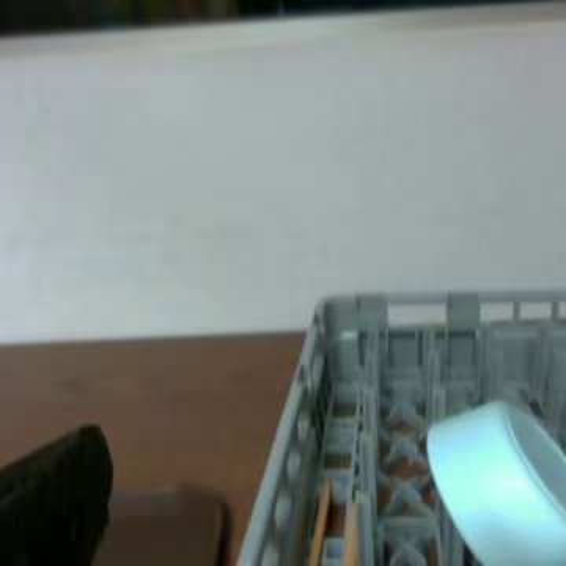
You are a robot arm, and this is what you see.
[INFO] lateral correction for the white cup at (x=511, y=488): 8.8 cm to the right
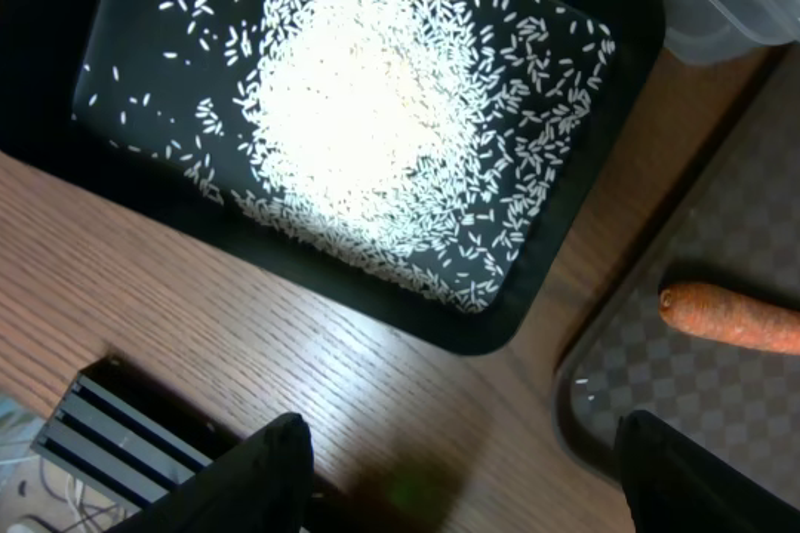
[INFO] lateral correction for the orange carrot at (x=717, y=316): 12.9 cm to the right
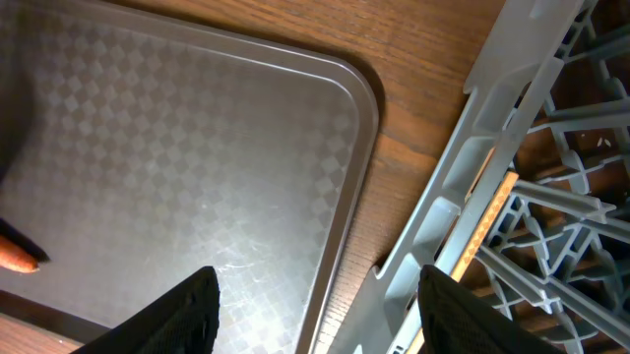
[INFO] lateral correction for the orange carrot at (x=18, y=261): 27.3 cm to the left
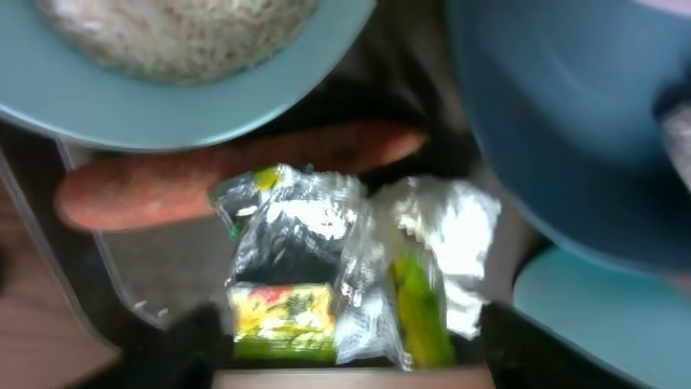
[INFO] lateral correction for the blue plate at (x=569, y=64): 8.1 cm to the right
